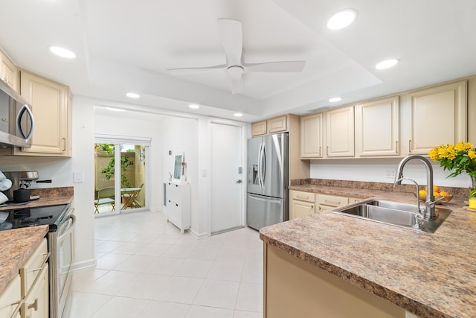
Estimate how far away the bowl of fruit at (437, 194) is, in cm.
178.8
